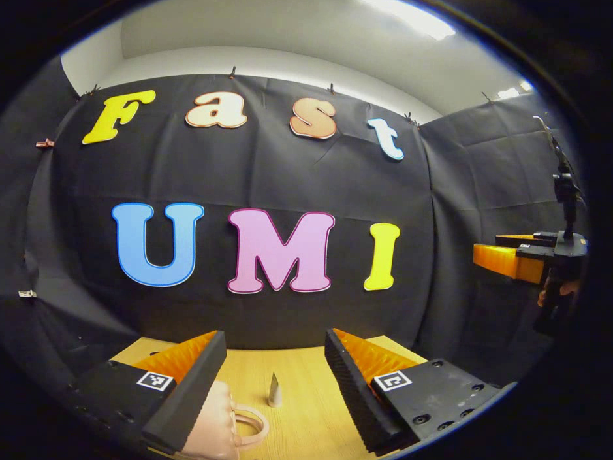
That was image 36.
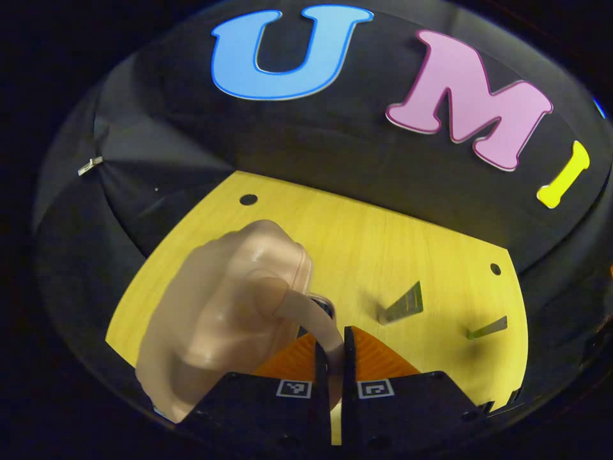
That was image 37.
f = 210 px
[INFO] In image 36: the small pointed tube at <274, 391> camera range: 0.350m
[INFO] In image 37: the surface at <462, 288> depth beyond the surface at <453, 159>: 0.077m
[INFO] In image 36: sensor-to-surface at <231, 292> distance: 0.643m
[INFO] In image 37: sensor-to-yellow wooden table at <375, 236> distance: 0.535m
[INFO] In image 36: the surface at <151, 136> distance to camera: 0.560m
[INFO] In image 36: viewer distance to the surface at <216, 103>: 0.655m
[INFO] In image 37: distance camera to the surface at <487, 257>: 0.494m
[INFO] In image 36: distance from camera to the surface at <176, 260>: 0.583m
